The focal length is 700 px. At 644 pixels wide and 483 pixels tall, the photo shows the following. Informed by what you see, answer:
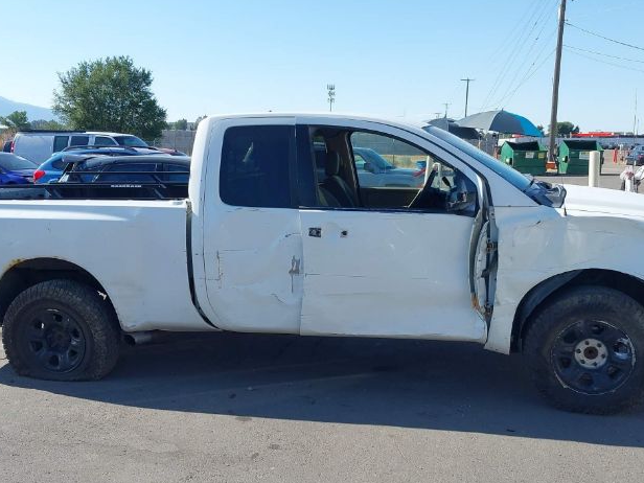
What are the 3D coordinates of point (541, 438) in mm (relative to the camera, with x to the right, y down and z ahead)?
(1335, 1201, 4248)

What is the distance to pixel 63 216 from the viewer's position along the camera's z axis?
505cm

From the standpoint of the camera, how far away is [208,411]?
4755mm

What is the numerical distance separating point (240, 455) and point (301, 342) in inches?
84.1

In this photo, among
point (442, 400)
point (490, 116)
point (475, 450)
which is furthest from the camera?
point (490, 116)

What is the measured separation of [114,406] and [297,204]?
189cm

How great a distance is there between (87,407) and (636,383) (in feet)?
12.0

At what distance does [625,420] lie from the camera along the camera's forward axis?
449 centimetres

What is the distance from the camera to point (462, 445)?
13.7 ft

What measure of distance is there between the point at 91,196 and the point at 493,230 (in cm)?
346

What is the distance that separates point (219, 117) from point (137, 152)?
1648 centimetres

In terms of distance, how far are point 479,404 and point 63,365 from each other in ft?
10.1

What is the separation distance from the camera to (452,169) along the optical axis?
4802mm

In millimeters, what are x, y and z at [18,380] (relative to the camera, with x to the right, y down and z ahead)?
(-2328, 1062, 5376)

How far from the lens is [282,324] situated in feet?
16.0

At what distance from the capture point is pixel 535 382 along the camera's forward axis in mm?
4615

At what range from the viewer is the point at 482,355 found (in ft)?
19.1

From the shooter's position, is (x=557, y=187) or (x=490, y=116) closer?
(x=557, y=187)

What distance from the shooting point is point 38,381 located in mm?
5344

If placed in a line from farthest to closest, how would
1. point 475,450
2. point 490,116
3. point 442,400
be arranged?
point 490,116 > point 442,400 > point 475,450

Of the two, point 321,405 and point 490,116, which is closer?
point 321,405

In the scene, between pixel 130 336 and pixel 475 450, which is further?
pixel 130 336

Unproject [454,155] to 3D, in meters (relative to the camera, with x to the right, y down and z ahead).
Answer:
(0.88, -0.58, 4.68)
